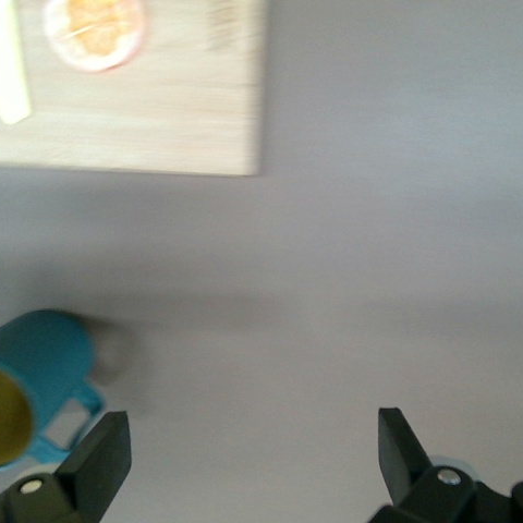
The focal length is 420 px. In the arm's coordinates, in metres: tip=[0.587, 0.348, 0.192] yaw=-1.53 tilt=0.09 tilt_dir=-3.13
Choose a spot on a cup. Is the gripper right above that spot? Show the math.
Cup: pixel (2, 387)
Where the gripper would land: (267, 288)
Gap right in the picture ~ -0.209 m
Gap up in the picture ~ -0.069 m
Picture right, in the arm's axes = (cos(yaw), sin(yaw)) = (cos(-1.53), sin(-1.53)) = (0.041, -0.999)
Picture up, in the arm's axes = (-sin(yaw), cos(yaw)) = (0.999, 0.041)
Move = gap right * picture right + gap up * picture up = -0.209 * (0.041, -0.999) + (-0.069) * (0.999, 0.041) = (-0.078, 0.206) m
Target = tip + move = (0.587, 0.348) + (-0.078, 0.206) = (0.509, 0.554) m
Distance to move = sqrt((-0.078)**2 + 0.206**2) = 0.220 m
Lined up (within 0.02 m)? 0.220 >= 0.02, so no
